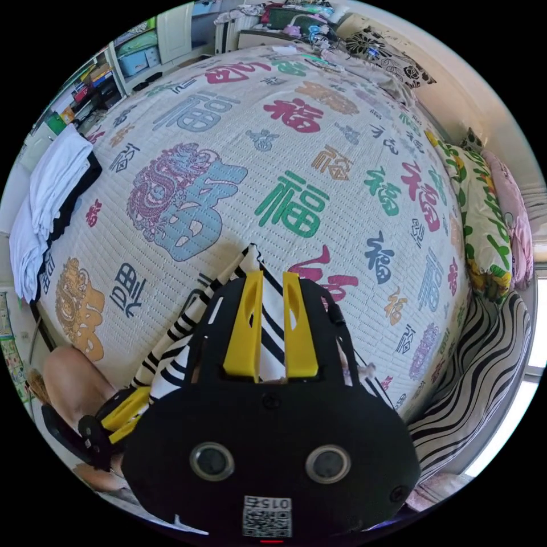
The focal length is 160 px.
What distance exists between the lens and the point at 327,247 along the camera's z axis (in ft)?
0.792

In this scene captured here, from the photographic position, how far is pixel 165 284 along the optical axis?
201mm

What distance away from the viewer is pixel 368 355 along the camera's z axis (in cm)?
25.2

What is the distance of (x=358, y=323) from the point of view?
9.86 inches

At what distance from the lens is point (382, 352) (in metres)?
0.261

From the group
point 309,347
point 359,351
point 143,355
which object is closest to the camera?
point 309,347

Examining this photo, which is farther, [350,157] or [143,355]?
[350,157]

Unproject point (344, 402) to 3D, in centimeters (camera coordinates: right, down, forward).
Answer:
(2.5, 4.3, 4.3)

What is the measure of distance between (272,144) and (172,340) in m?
0.355

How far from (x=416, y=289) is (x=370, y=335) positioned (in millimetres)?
176

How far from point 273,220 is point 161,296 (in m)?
0.200

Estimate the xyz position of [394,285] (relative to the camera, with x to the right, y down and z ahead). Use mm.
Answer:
(242, 15, 269)

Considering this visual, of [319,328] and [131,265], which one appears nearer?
[319,328]

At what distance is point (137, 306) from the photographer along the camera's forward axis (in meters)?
0.190

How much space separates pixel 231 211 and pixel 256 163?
9.7 cm

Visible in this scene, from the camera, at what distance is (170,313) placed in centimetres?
20.2

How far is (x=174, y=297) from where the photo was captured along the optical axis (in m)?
0.203

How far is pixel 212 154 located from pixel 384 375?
0.550 metres

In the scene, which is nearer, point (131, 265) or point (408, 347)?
point (131, 265)

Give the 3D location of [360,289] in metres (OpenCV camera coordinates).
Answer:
(0.150, 0.019, 0.252)

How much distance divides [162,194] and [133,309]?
7.32 inches

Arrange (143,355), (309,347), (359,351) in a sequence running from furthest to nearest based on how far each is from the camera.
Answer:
(359,351) > (143,355) > (309,347)

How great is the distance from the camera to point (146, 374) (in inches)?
7.19
